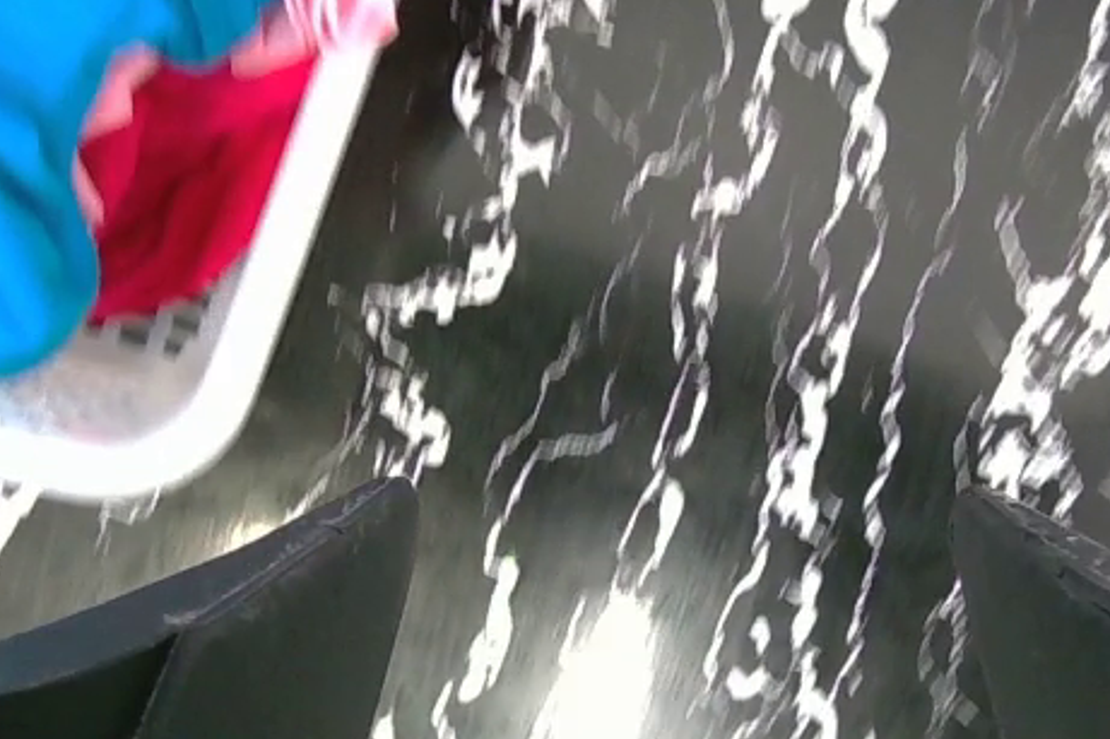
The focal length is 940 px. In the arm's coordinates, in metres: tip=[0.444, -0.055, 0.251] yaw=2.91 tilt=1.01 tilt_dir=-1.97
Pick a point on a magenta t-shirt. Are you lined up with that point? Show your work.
Magenta t-shirt: pixel (191, 167)
Spot straight below the gripper: (537, 510)
Error right in the image ≈ -0.123 m
Error up in the image ≈ 0.111 m
Image right, in the arm's axes = (cos(yaw), sin(yaw)) = (cos(2.91), sin(2.91)) = (-0.973, 0.230)
Image up, in the arm's axes = (-sin(yaw), cos(yaw)) = (-0.230, -0.973)
Move = error right * image right + error up * image up = -0.123 * (-0.973, 0.230) + 0.111 * (-0.230, -0.973) = (0.094, -0.136) m
New position = tip + move = (0.444, -0.055) + (0.094, -0.136) = (0.538, -0.191) m
Distance to move = sqrt(0.094^2 + (-0.136)^2) = 0.165 m
Lined up (within 0.02 m)? 0.165 >= 0.02, so no
